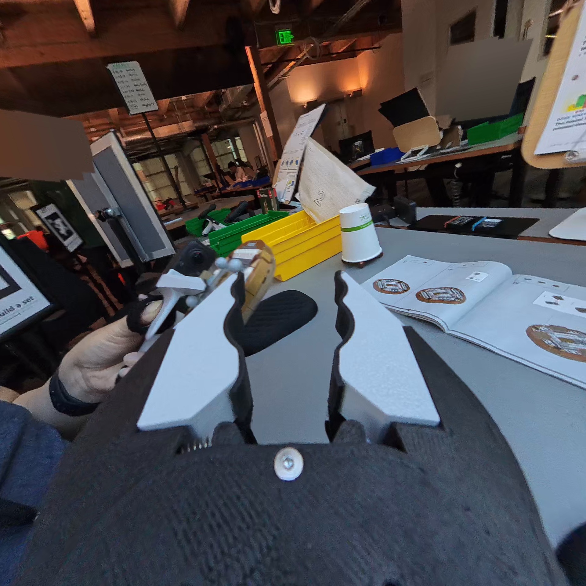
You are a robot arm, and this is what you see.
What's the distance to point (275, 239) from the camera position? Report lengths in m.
0.77 m
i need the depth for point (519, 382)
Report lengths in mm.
248 mm
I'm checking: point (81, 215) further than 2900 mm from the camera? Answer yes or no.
No
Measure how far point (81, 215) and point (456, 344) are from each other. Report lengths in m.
2.09 m
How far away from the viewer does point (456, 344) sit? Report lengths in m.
0.31 m
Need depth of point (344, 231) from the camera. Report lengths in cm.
54 cm
